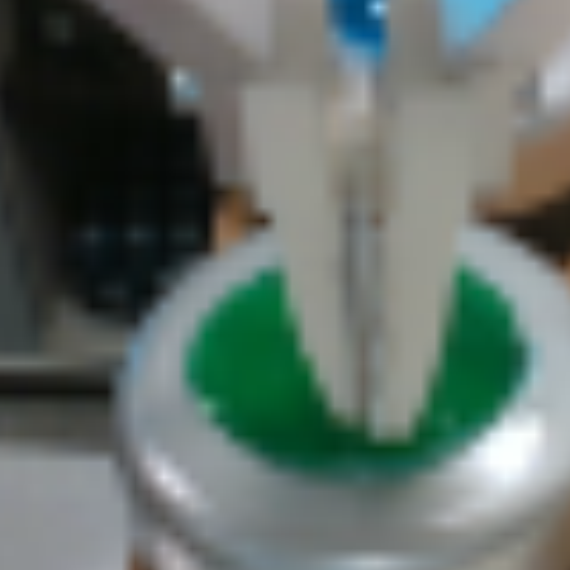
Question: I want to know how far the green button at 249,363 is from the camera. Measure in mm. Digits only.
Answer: 200

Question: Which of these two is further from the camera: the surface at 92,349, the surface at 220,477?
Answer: surface at 92,349

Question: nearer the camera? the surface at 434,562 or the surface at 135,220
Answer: surface at 434,562

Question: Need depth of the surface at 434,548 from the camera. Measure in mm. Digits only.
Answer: 181

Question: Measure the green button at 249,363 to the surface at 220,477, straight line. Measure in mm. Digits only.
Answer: 18

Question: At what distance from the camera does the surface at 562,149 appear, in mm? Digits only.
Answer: 240

